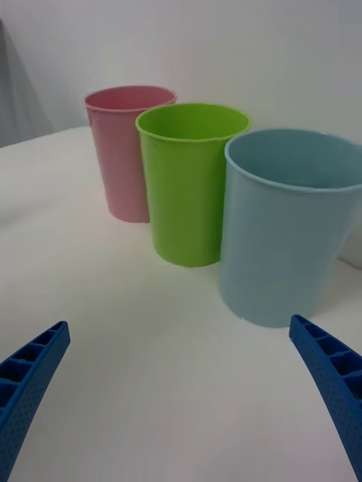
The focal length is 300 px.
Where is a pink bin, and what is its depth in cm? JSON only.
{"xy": [112, 119], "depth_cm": 47.4}
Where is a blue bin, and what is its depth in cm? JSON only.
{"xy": [286, 212], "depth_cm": 29.6}
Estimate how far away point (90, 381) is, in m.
0.36
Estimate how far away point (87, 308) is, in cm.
44.5
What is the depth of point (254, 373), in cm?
36.4
